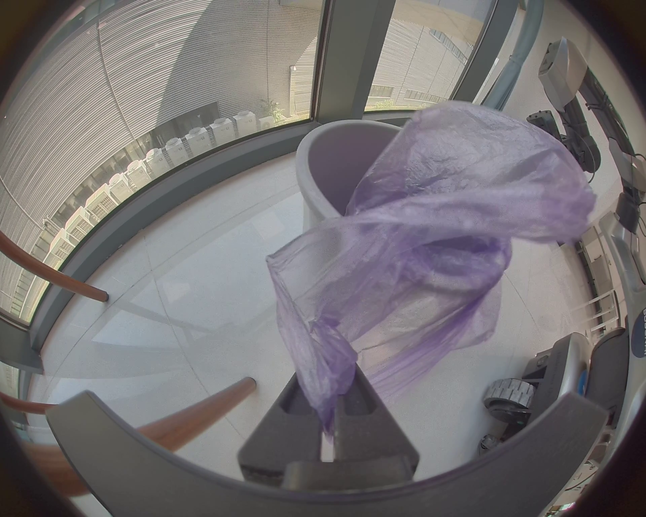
Measure the spot at 223,385 to the spot at 460,384, straight line.
[1] 1.850 m [2] 0.241 m [3] 0.476 m [4] 0.938 m
=> [3]
Estimate the distance between the camera and the spot at 219,212.
[1] 0.635 m [2] 0.214 m [3] 0.124 m [4] 0.369 m
=> [4]
What distance separates the spot at 264,125 from the camera?
[1] 0.940 m [2] 0.443 m
=> [2]
